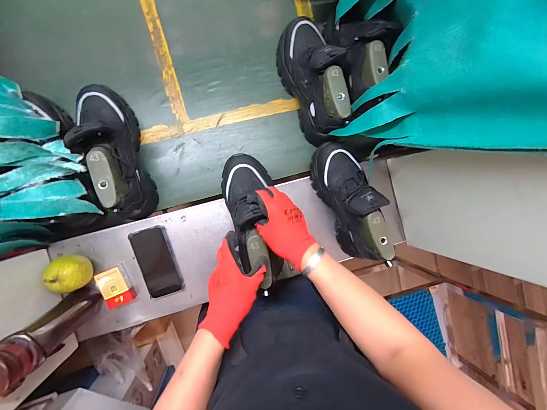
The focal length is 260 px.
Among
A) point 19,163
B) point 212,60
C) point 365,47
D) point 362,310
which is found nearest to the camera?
point 362,310

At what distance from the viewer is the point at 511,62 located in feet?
1.063

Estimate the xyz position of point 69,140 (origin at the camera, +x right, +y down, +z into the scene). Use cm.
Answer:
(-36.2, -11.5, 45.5)

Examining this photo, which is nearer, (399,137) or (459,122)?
(459,122)

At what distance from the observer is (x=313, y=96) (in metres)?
0.599

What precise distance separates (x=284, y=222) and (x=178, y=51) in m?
0.531

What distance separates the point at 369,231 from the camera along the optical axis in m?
0.531

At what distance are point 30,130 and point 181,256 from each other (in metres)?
0.384

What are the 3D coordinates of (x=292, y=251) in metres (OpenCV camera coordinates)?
(0.032, 0.076, 0.418)

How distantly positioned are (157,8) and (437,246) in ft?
2.943

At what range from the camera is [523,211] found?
0.420 metres

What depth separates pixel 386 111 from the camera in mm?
498

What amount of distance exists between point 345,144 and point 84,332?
84.8cm

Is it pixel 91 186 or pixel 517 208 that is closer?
pixel 517 208

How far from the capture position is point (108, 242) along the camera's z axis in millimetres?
596

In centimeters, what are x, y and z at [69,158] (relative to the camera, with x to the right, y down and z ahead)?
(-38.4, -8.7, 48.1)

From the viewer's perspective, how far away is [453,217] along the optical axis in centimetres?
56.0

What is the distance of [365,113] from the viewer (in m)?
0.535

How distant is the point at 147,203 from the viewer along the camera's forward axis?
0.615m

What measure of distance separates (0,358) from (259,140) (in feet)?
2.003

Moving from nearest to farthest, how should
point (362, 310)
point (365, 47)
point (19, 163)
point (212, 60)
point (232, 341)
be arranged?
1. point (362, 310)
2. point (232, 341)
3. point (19, 163)
4. point (365, 47)
5. point (212, 60)

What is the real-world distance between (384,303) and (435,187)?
35.2 cm
